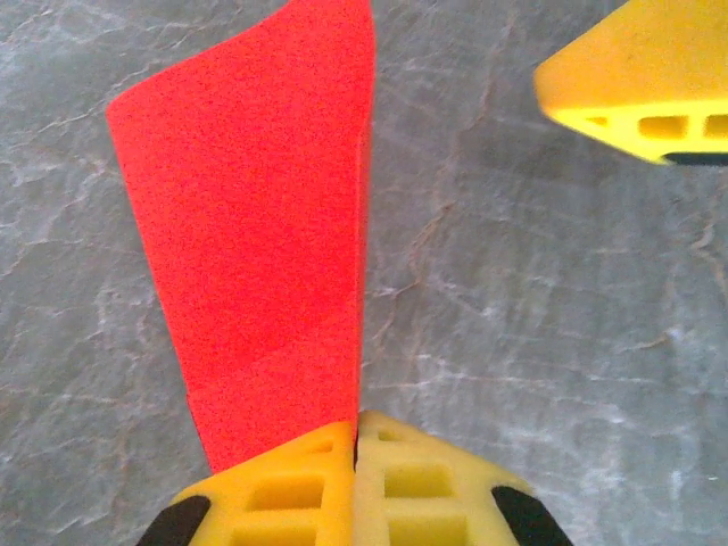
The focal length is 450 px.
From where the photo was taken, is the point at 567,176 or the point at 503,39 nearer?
the point at 567,176

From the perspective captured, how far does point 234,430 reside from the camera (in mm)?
120

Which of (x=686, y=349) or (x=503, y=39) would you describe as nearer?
(x=686, y=349)

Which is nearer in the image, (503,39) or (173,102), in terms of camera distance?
(173,102)

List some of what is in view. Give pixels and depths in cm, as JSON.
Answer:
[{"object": "red paper", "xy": [256, 216], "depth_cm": 14.2}]

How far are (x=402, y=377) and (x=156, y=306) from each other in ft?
0.25

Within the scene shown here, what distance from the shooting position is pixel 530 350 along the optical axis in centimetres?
13.4

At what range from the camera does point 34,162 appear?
0.15 m

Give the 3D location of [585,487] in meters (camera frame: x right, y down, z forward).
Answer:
(0.061, 0.058, 0.120)

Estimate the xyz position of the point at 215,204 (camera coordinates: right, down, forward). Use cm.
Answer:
(-4.6, -2.2, 14.3)

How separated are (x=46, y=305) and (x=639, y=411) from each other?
0.18 m

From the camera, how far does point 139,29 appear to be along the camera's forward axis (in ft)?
0.57

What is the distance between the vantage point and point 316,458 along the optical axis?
7.2cm

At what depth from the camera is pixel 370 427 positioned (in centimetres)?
8.4

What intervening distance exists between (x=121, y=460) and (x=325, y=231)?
85mm

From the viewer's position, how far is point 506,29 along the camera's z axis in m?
0.19

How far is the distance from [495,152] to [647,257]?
63 millimetres

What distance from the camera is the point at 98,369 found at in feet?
0.41
